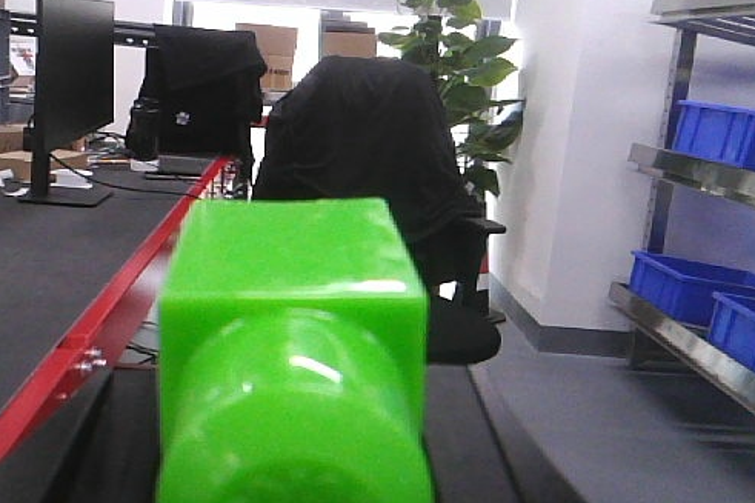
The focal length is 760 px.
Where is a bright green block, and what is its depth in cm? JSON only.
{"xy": [296, 497], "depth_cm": 7.6}
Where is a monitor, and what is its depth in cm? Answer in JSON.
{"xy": [73, 77], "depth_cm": 164.5}
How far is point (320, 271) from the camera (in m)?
0.091
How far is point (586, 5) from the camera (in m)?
2.727
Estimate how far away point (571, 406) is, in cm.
254.6
